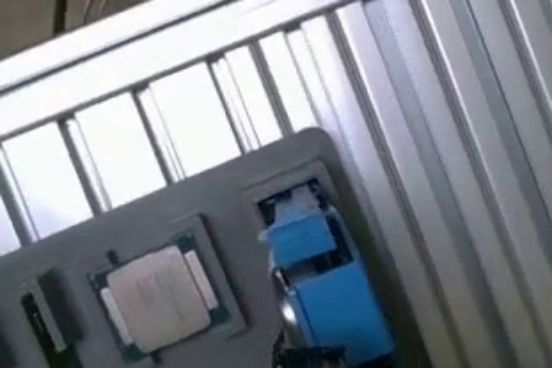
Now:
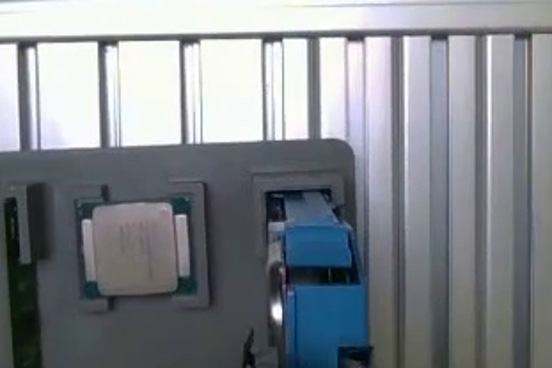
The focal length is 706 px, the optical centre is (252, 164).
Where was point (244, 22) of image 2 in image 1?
[185, 51]
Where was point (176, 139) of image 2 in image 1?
[161, 183]
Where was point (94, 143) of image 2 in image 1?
[87, 214]
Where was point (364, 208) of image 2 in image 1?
[359, 182]
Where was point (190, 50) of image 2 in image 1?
[144, 96]
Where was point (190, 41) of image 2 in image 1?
[141, 88]
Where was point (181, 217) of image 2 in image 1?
[191, 254]
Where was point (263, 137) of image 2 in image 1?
[241, 151]
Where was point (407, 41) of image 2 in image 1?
[341, 13]
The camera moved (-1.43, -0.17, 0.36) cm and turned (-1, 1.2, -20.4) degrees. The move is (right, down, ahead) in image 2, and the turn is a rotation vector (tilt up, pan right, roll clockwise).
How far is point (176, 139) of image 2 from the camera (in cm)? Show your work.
Match in image 1: (161, 183)
Lens distortion: small
Without the rotation = (161, 183) rotated by (1, -1.2, 20.4) degrees = (147, 135)
Parallax in x = 147 - 176 = -29 px
Pixels from centre = 147 - 252 = -105 px
Depth = (focal length * move right - pixels from centre * move ahead) / parallax = (706 * (-1.43) - (-105) * 0.36) / (-29) = (-1009.58 - (-37.8)) / (-29) = -971.78 / (-29) = 33.5 cm
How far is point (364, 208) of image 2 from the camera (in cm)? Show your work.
Match in image 1: (359, 182)
Lens distortion: small
Without the rotation = (359, 182) rotated by (1, -1.2, 20.4) degrees = (333, 203)
Parallax in x = 333 - 364 = -31 px
Pixels from centre = 333 - 252 = 81 px
Depth = (focal length * move right - pixels from centre * move ahead) / parallax = (706 * (-1.43) - 81 * 0.36) / (-31) = (-1009.58 - 29.16) / (-31) = -1038.74 / (-31) = 33.5 cm
